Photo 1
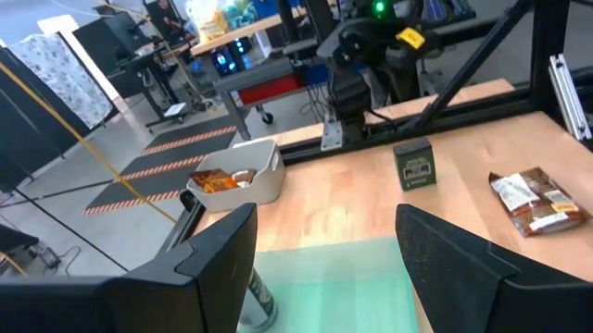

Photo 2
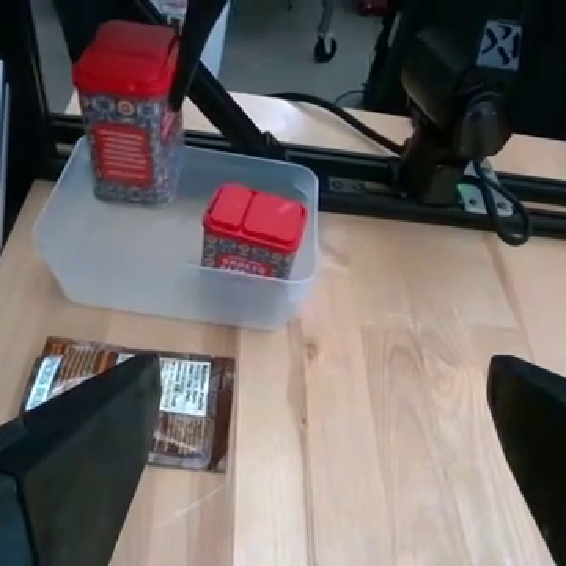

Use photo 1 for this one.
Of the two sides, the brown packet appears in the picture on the right.
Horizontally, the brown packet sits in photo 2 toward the left.
